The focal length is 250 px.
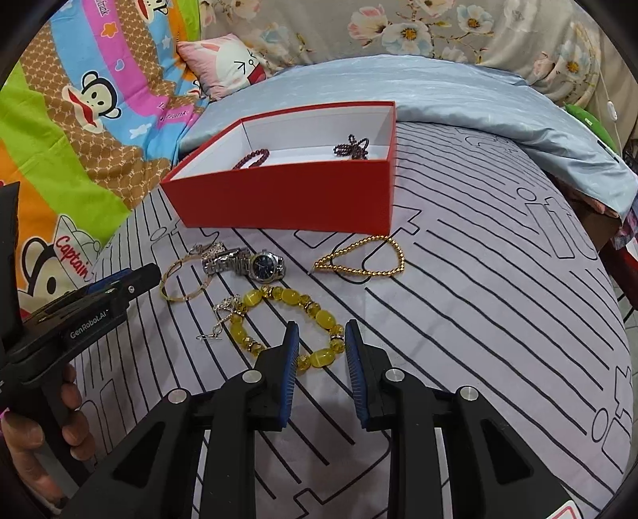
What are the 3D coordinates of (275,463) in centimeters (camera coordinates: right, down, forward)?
(-2.5, 10.8, 10.4)

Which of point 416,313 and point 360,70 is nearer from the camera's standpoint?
point 416,313

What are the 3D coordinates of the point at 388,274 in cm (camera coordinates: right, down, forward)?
(4.8, 0.4, 16.8)

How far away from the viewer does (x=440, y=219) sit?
0.633ft

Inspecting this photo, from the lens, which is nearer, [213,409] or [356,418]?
[213,409]

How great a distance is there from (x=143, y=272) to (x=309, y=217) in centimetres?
13.9

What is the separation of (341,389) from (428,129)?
1.250ft

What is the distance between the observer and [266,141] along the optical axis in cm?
33.7

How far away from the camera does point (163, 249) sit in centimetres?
24.3

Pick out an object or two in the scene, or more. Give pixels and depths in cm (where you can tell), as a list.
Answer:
- gold bead chain [367,260]
- red box [287,200]: 18.7 cm
- silver watch [255,264]: 18.6 cm
- yellow bead bracelet [287,323]
- gold bangle [182,282]

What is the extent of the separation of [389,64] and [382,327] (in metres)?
1.028

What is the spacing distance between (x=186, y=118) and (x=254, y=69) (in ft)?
1.865

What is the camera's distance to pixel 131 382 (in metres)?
0.145

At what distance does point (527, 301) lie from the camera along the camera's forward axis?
0.129 m

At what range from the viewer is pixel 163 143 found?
0.434m

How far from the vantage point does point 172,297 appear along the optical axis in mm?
195

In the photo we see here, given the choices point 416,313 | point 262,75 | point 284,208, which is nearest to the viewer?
point 416,313

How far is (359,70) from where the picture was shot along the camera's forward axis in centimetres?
65.6
